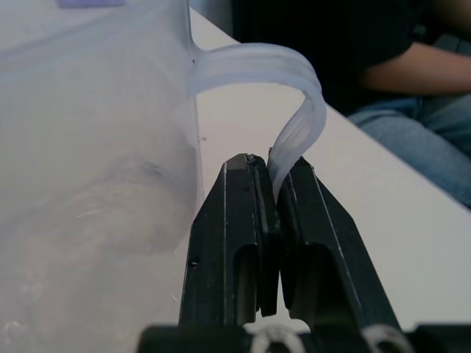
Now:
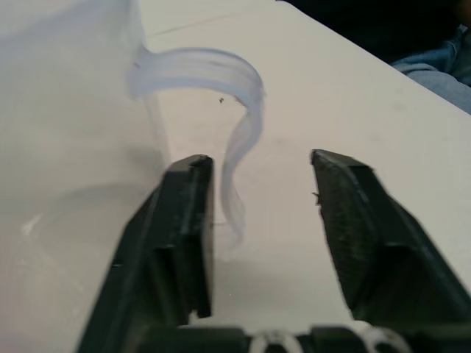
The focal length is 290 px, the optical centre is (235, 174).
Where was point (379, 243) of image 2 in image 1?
on the gripper
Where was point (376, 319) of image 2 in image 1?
on the gripper
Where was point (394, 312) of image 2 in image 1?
on the gripper
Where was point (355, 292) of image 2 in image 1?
on the gripper
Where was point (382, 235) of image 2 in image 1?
on the gripper
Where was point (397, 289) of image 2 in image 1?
on the gripper
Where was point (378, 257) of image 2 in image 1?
on the gripper
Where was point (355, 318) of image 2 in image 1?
on the gripper
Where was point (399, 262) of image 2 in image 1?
on the gripper
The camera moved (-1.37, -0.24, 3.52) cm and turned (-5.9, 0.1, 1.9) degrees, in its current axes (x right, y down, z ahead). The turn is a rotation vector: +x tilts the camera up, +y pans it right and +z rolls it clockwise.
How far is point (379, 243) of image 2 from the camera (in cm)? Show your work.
In image 1: it moves with the camera, so can't triangulate
Estimated depth: about 5.7 cm
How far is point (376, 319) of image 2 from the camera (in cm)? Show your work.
In image 1: it moves with the camera, so can't triangulate
Estimated depth: about 6.4 cm
